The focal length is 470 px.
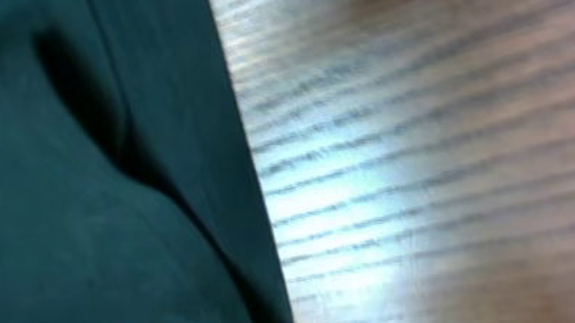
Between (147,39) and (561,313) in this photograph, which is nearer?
(147,39)

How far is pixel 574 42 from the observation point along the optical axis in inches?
4.96

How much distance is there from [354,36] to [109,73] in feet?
0.237

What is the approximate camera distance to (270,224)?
0.164 meters

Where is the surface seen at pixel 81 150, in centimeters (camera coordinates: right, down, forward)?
(-7.1, -0.4, 15.2)

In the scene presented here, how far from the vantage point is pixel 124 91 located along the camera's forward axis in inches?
5.56

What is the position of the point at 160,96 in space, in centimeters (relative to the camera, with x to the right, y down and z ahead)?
(-3.9, -2.0, 14.1)

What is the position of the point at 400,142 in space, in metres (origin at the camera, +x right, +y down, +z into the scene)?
(0.032, -0.005, 0.144)

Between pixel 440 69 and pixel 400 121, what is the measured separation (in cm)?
1.7

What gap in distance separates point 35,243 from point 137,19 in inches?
4.25

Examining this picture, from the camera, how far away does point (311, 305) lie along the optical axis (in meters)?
0.183

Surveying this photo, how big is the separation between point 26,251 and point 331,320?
13.0cm

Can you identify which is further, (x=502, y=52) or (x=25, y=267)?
(x=25, y=267)

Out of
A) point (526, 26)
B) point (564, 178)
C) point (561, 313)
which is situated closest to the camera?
point (526, 26)

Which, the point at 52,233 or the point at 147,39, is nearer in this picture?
the point at 147,39

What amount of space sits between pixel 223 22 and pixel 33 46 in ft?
0.198

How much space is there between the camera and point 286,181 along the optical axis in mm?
154

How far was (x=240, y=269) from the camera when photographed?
175mm

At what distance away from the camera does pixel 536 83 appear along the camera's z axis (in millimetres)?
132

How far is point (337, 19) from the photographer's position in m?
0.127

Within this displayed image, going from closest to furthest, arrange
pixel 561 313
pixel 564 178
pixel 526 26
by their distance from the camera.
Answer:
pixel 526 26 → pixel 564 178 → pixel 561 313

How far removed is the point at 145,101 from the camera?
0.142m

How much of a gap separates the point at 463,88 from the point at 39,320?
20.5cm
